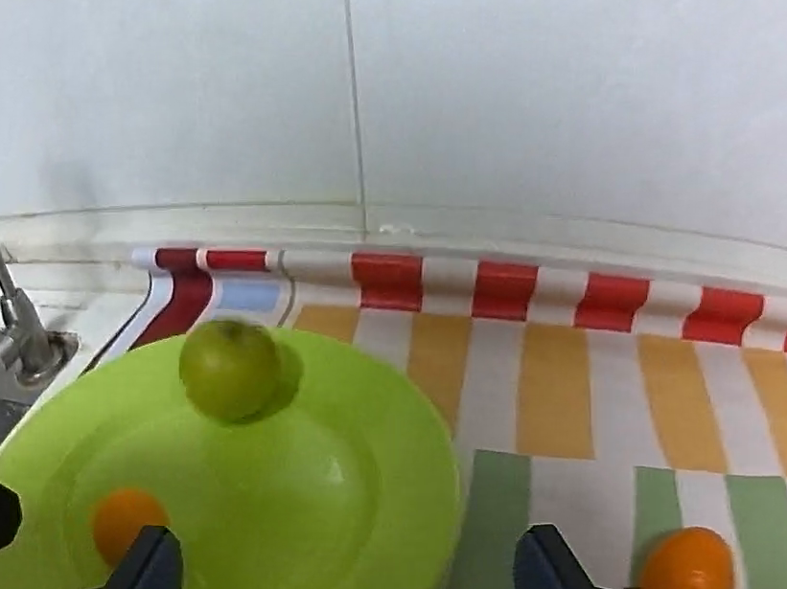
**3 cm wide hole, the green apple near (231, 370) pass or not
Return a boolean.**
False

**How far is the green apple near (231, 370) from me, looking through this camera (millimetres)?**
279 mm

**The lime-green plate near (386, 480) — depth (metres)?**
0.247 m

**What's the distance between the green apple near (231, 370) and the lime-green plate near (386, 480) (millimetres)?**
91 mm

